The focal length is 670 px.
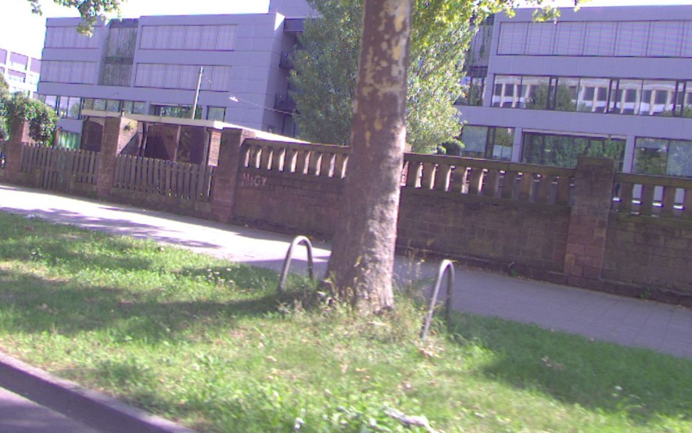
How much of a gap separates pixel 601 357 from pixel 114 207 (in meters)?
15.1

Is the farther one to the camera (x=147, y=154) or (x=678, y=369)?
(x=147, y=154)

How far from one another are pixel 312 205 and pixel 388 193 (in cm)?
1036

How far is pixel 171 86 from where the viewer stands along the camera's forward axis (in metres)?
64.6

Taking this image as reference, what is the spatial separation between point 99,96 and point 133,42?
686 cm

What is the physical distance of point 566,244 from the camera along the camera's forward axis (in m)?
14.2

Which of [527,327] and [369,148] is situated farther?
[527,327]

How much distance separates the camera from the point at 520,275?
569 inches

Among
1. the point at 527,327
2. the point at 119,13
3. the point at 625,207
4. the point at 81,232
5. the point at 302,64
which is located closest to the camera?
the point at 527,327

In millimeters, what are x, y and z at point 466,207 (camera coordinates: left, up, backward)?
(-2696, 202, -15139)

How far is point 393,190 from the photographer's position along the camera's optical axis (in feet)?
22.2

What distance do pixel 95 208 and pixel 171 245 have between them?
6632mm

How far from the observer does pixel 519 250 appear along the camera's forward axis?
47.9 feet

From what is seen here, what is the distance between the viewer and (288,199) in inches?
683

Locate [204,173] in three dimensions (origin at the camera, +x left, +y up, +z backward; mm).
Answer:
(4016, 1155, -18605)

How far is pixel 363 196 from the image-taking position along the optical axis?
6686 mm

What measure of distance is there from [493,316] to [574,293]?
4744 mm

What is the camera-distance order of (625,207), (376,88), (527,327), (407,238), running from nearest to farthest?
1. (376,88)
2. (527,327)
3. (625,207)
4. (407,238)

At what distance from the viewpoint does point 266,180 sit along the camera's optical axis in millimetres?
17725

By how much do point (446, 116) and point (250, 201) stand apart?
1498 centimetres

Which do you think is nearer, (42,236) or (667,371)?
(667,371)

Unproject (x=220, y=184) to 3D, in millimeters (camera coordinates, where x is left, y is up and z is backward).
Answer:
(3505, 858, -18264)

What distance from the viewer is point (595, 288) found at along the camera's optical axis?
13791 mm
